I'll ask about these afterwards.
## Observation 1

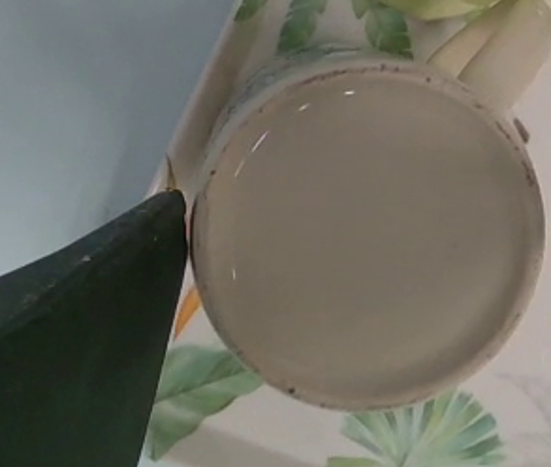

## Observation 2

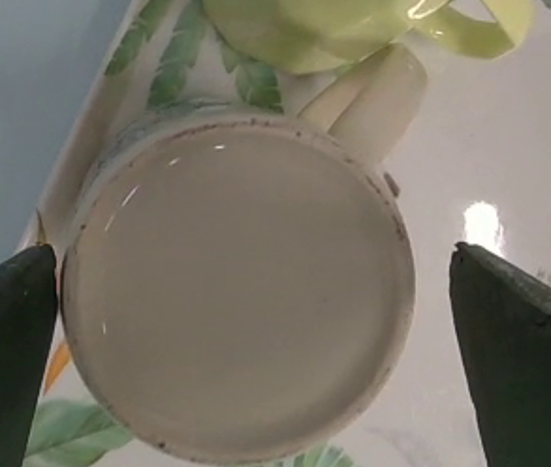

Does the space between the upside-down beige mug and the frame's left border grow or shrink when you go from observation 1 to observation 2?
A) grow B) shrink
B
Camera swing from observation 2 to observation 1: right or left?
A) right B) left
B
